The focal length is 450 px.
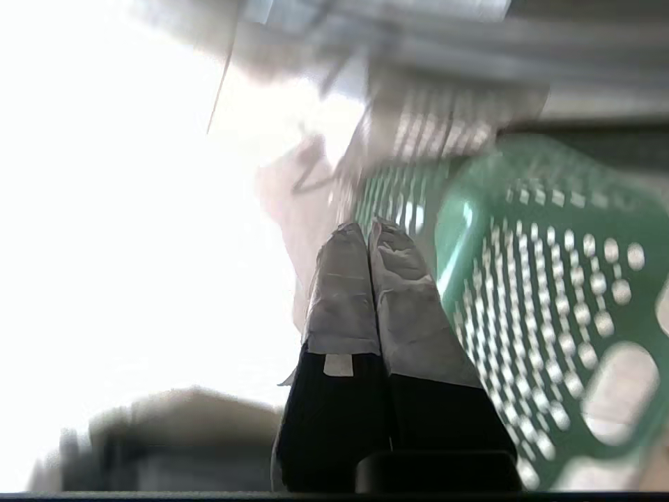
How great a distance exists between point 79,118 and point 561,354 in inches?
26.52

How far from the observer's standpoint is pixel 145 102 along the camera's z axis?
23.35 inches

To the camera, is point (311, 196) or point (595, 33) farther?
point (311, 196)

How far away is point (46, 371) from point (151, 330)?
0.505 feet

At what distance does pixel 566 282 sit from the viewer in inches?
21.97

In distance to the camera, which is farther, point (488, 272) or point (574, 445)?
point (488, 272)

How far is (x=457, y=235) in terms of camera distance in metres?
0.740

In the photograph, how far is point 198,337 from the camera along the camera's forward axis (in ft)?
2.208

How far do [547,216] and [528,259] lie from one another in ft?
0.208

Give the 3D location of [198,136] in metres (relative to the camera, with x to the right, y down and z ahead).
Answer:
(-0.186, -0.158, 0.618)

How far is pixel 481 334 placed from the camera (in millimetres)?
668

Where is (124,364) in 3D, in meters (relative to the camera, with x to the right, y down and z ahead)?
(-0.308, 0.166, 0.653)

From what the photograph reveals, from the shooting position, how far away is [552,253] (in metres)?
0.589

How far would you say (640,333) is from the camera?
46.0 cm

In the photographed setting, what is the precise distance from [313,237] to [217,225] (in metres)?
0.145

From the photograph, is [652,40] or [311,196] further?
[311,196]

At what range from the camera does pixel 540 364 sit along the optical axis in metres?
0.559

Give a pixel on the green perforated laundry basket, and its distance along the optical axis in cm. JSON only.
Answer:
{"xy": [550, 293], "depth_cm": 57.6}
